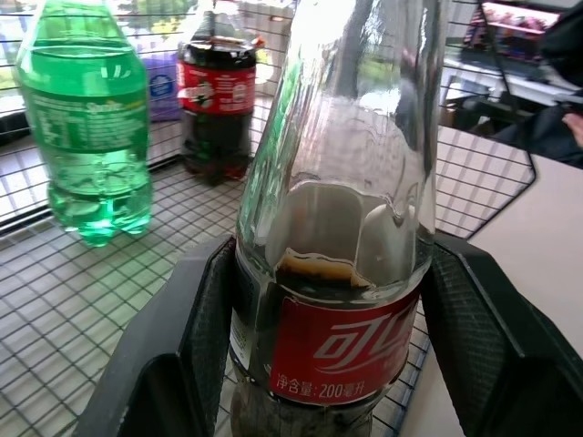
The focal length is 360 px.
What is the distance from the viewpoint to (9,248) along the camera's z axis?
8.57 inches

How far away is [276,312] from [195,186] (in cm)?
25.5

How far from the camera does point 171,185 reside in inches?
12.07

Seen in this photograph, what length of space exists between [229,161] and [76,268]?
14.2cm

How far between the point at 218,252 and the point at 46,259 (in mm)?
189

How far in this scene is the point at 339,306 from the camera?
0.232 ft

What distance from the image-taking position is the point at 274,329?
77 mm

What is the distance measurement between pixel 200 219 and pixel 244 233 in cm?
20.6

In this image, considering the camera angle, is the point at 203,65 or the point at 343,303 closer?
the point at 343,303

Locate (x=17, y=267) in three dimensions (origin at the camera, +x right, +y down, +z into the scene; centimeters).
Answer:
(-16.2, 2.8, 20.7)

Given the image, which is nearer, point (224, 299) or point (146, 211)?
point (224, 299)

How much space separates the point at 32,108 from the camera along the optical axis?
18.5cm

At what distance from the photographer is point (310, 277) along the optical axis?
71 mm

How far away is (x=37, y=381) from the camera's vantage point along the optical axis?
158mm

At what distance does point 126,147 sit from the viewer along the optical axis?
7.94 inches

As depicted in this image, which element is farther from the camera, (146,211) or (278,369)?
(146,211)

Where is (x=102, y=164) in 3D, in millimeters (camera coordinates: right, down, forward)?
(-107, -31, 200)

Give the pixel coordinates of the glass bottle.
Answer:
[338,272]
